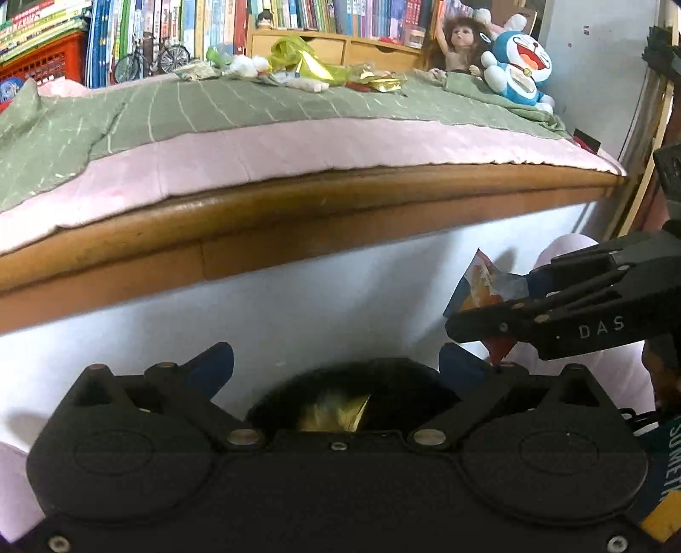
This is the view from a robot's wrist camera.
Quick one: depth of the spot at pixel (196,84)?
~34.6 centimetres

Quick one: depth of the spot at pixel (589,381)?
~6.7 centimetres

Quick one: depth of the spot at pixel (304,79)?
~33.0 centimetres

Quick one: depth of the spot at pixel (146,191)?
~13.3 centimetres

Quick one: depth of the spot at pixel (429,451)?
~5.5 centimetres

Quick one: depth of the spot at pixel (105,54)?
~39.6 centimetres

